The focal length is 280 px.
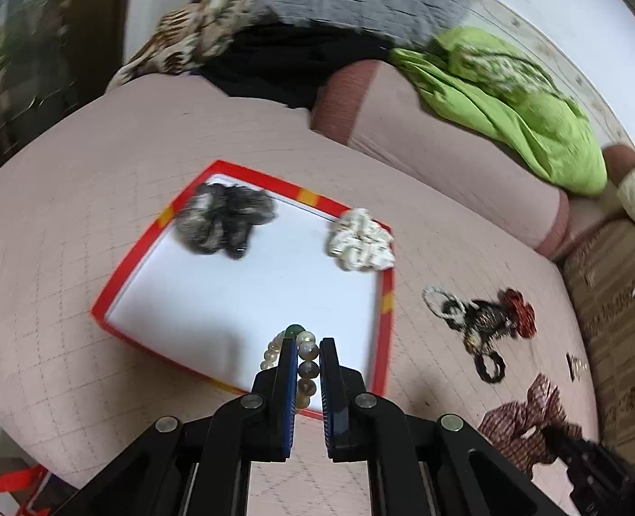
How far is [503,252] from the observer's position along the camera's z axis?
53.3 centimetres

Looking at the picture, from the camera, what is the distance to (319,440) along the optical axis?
20.2cm

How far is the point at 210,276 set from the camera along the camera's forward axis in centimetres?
26.6

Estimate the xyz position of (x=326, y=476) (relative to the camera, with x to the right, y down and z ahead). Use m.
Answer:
(0.009, 0.183, 0.182)

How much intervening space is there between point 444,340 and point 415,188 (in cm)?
34.8

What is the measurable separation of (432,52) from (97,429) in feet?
2.991

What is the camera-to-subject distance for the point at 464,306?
1.203 ft

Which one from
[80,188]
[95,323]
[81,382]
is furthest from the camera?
[80,188]

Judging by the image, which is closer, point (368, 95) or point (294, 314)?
point (294, 314)

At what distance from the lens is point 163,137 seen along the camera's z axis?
15.95 inches

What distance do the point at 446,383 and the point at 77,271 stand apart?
44.0 centimetres

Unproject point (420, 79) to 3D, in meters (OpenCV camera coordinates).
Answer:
(0.241, -0.418, 0.517)

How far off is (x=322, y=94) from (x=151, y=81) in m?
0.460

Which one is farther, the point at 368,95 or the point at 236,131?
the point at 368,95

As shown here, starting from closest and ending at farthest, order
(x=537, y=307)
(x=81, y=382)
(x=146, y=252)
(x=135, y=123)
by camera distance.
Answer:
(x=81, y=382), (x=146, y=252), (x=135, y=123), (x=537, y=307)

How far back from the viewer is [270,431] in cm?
6.5

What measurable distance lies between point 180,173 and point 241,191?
0.492 feet

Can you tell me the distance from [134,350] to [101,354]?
1.34 inches

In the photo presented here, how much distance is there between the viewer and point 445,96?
48.2 centimetres

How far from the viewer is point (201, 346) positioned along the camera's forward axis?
220 mm

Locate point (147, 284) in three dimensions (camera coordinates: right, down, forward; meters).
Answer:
(-0.168, 0.024, 0.237)

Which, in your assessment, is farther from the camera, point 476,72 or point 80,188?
point 476,72

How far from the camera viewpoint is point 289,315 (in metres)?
0.270
